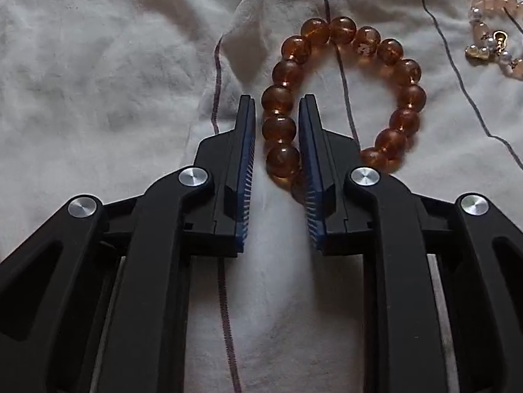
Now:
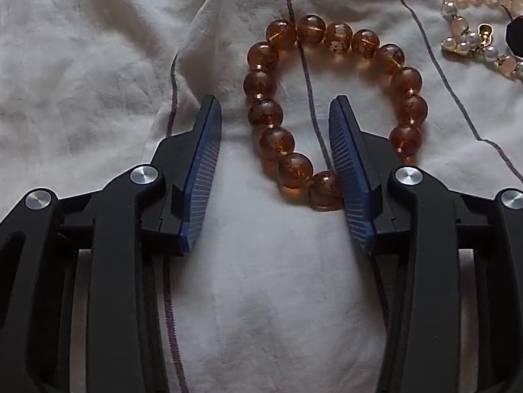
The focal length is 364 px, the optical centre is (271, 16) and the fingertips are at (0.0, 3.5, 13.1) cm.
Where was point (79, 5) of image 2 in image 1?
out of view
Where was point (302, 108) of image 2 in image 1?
[338, 96]
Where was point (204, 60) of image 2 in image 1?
[248, 45]
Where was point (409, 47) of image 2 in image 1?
[430, 52]
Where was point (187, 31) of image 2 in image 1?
[231, 17]
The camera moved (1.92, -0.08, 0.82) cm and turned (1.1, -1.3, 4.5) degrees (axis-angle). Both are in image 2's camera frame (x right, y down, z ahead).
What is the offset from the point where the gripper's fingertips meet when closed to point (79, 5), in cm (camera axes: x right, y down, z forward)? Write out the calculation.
In image 1: out of view, so can't triangulate
Depth by eye ≈ 14.0 cm
Right of the camera ≈ -8.2 cm
Down from the camera ≈ -0.5 cm
Offset = (right, down, depth) − fingertips = (-8.2, -0.5, 14.0) − (0.0, 3.5, 13.1) = (-8.2, -4.0, 0.9) cm
Between the fingers? no
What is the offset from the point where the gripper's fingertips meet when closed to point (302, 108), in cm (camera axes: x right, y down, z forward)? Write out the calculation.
In image 1: (338, 96)
Lens distortion: small
Corrected for the turn = (338, 96) rotated by (-1.1, 1.3, -4.5) degrees = (353, 98)
Parallax in x = 353 − 302 = 51 px
Pixels from centre = 353 − 271 = 82 px
Depth = (focal length × move right − pixels from centre × move ahead) ÷ parallax = (364 × 1.92 − 82 × 0.82) ÷ 51 = (698.88 − 67.24) ÷ 51 = 631.64 ÷ 51 = 12.4 cm
Right of the camera = (x − centre x) × depth ÷ focal length = (302 − 271) × 12.4 ÷ 364 = 1.1 cm
Down from the camera = (y − centre y) × depth ÷ focal length = (108 − 16) × 12.4 ÷ 364 = 3.1 cm
Offset = (right, down, depth) − fingertips = (1.1, 3.1, 12.4) − (0.0, 3.5, 13.1) = (1.1, -0.4, -0.7) cm
Between the fingers? yes
